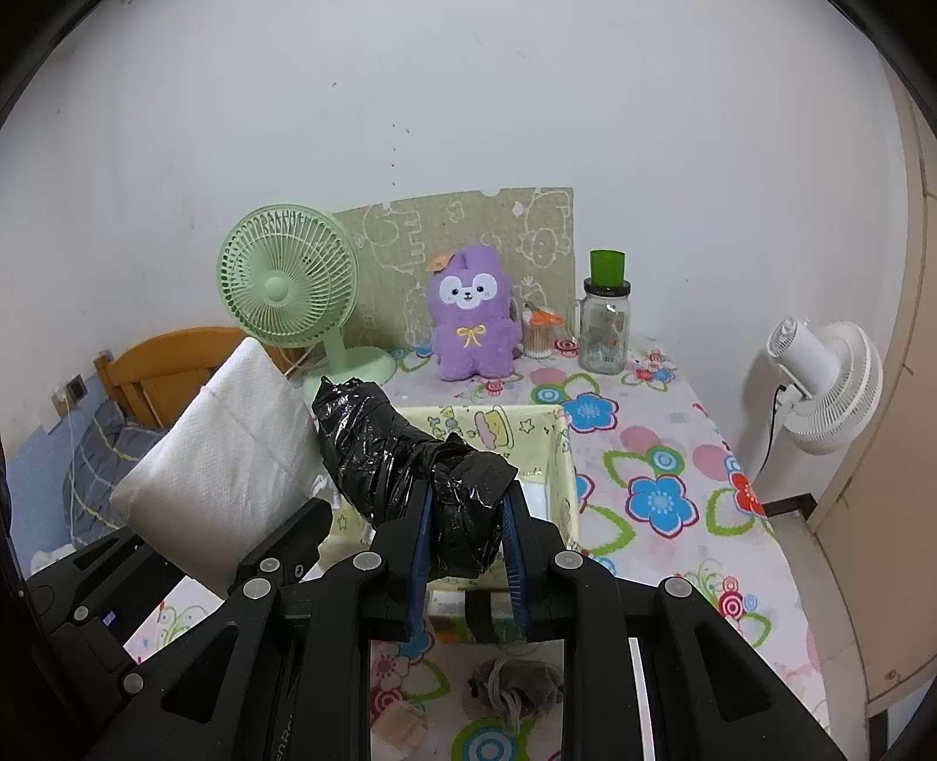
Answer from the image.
Input: With the camera at the origin and axes x right, y down, z forward, what are the coordinates of the purple plush toy in centimetres?
Output: (1.6, -9.6, 53.4)
Input: pos of the green desk fan relative to cam, x right, y down, z forward, in centimetres
Output: (-22.8, -17.4, 39.9)
Input: Relative to the camera, what is the 3D location of the green lid? Give three values in centimetres along the axes x right, y down, z forward.
Output: (19.7, -18.9, 45.2)
